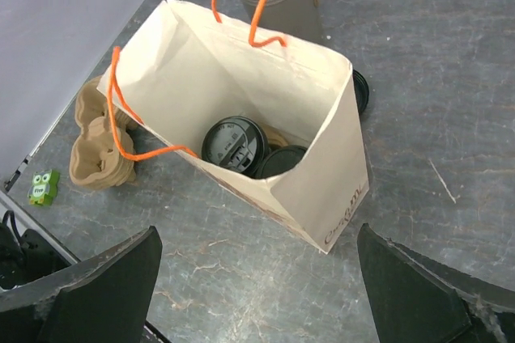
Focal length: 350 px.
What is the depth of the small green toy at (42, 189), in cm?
70.0
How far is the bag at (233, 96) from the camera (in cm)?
37.6
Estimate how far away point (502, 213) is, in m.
0.43
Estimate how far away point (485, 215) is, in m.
0.43
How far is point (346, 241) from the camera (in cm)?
47.9
